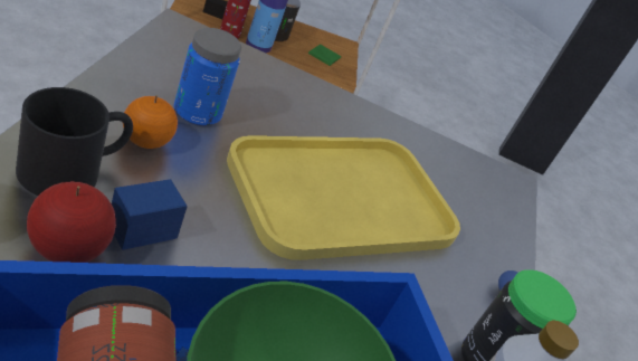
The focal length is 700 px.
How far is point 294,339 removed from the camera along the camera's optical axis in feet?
2.019

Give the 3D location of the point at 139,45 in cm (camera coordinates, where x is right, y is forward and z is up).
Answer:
(-25.3, 97.9, 19.0)

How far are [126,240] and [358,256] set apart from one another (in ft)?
0.861

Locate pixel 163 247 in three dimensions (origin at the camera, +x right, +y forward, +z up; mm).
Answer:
(-158, 716, -68)

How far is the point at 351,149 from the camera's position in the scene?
95.8 cm

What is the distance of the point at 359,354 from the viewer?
23.80 inches

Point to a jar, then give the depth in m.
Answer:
(207,76), 0.835 m

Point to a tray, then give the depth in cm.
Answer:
[339,197], 87.0 cm

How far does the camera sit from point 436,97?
255.0 centimetres

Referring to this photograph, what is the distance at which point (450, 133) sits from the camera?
2390mm

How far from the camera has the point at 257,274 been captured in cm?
62.8

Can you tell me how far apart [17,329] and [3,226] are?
4.80 inches

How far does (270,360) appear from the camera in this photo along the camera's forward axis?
0.604 meters

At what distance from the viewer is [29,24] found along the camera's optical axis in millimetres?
2041

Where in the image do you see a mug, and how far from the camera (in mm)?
(59,152), 675 mm
